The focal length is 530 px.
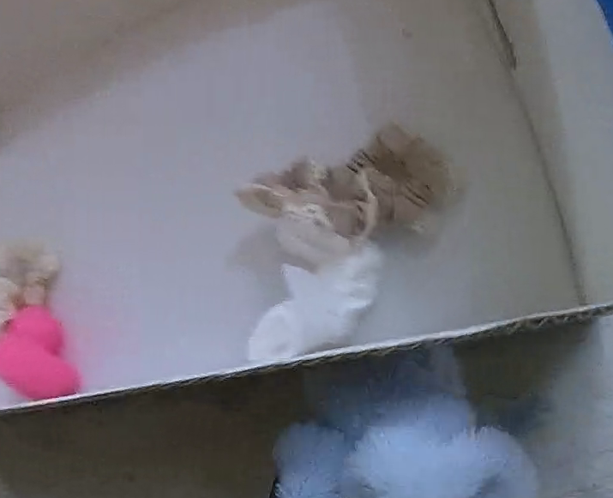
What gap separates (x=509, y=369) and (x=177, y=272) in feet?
0.500

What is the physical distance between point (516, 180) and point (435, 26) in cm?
8.6

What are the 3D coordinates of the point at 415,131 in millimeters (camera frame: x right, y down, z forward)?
(45, -51, 218)

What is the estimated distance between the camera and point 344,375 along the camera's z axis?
4.15 inches

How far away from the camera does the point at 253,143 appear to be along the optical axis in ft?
0.804

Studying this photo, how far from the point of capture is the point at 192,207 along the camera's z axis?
0.816 ft

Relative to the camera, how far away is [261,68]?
0.835 ft

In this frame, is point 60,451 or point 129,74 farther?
point 129,74

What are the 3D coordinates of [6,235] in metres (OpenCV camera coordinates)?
(-0.193, -0.018, 0.303)

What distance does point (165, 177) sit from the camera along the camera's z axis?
0.259 m

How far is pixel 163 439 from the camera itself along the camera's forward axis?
0.705 feet

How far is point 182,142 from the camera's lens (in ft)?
0.856

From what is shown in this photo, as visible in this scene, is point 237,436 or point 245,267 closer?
point 237,436

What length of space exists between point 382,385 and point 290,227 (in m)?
0.103

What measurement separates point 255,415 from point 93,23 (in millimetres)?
251

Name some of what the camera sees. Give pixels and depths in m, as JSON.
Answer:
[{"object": "beige scrunchie", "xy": [18, 275], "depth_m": 0.259}, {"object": "white cloth", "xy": [322, 308], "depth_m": 0.182}, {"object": "pink toy", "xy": [32, 352], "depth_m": 0.232}]

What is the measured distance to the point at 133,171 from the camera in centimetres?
26.9

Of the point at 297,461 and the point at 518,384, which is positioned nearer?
the point at 297,461
